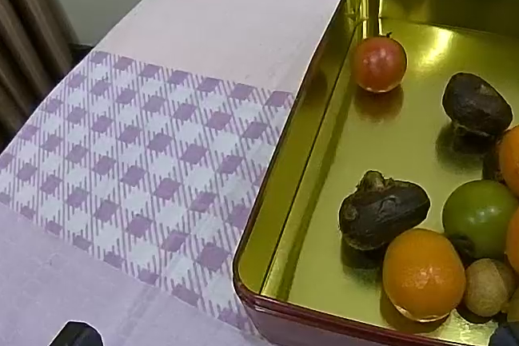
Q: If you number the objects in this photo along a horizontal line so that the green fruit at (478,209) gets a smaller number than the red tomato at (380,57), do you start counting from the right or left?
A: Right.
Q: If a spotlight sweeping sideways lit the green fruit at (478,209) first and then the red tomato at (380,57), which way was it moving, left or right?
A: Left.
